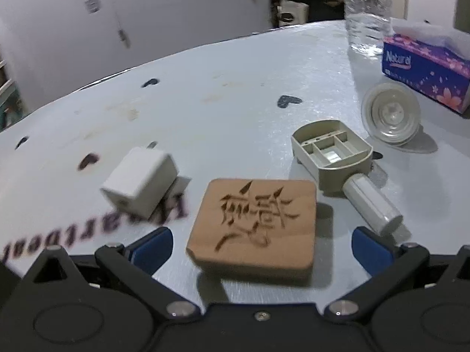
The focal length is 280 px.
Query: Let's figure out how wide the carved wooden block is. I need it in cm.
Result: 7.5 centimeters
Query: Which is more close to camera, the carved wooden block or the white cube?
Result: the carved wooden block
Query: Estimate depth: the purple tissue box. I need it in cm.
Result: 24.8 centimeters
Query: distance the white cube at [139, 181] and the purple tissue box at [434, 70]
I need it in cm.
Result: 30.4 centimeters
